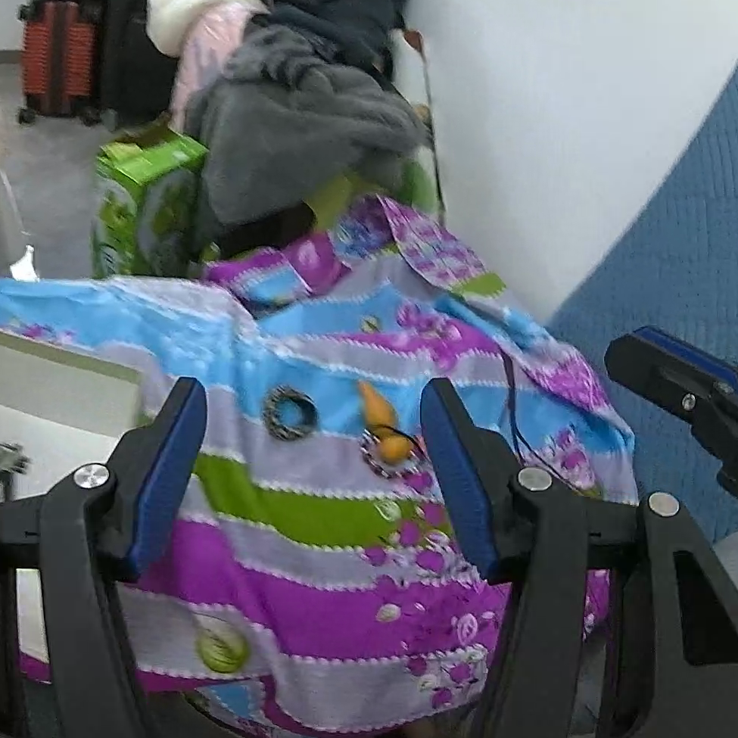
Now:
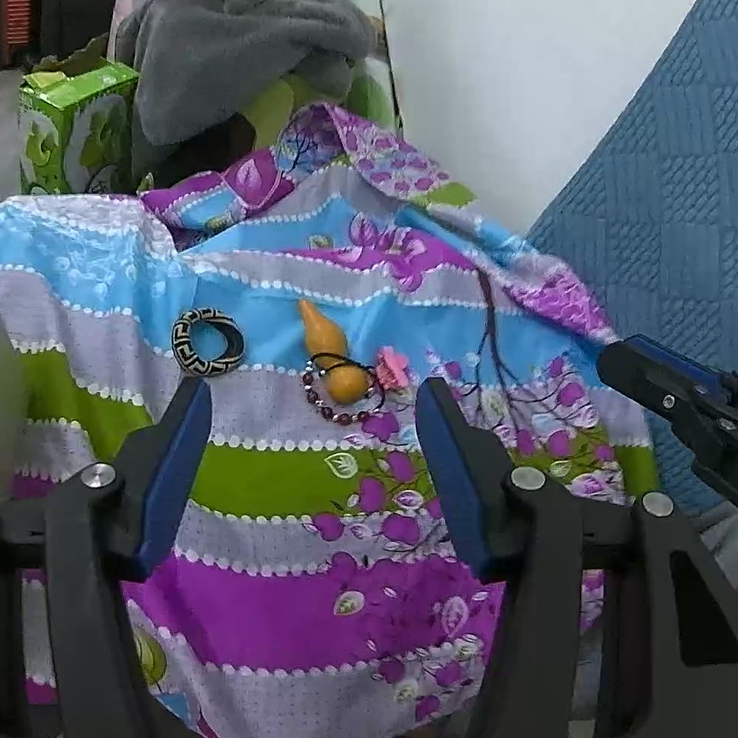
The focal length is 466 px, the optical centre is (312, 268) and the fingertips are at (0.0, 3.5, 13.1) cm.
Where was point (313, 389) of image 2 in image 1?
[368, 452]
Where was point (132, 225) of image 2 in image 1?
[225, 313]
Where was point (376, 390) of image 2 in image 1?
[416, 453]
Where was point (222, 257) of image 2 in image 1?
[299, 343]
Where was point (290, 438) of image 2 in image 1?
[349, 489]
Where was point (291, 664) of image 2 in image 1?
[344, 655]
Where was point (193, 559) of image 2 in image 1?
[278, 576]
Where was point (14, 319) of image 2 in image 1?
[131, 389]
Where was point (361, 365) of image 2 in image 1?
[406, 434]
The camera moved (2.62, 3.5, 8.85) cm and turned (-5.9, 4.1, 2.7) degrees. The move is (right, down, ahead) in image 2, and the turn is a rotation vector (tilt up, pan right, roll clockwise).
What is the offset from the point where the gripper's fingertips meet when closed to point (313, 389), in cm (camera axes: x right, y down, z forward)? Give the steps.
Same point in image 1: (368, 452)
Lens distortion: too large to triangulate
Depth ≈ 30.7 cm
Right of the camera ≈ 0.1 cm
Down from the camera ≈ 8.2 cm
Offset = (right, down, depth) - fingertips = (0.1, 8.2, 30.7) - (0.0, 3.5, 13.1) = (0.1, 4.7, 17.6) cm
Is that point where the fingertips would close? no
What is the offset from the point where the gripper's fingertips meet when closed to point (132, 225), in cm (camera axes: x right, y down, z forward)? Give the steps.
Same point in image 1: (225, 313)
Lens distortion: too large to triangulate
Depth ≈ 33.8 cm
Right of the camera ≈ -13.8 cm
Down from the camera ≈ -3.3 cm
Offset = (right, down, depth) - fingertips = (-13.8, -3.3, 33.8) - (0.0, 3.5, 13.1) = (-13.8, -6.8, 20.7) cm
Is that point where the fingertips would close? no
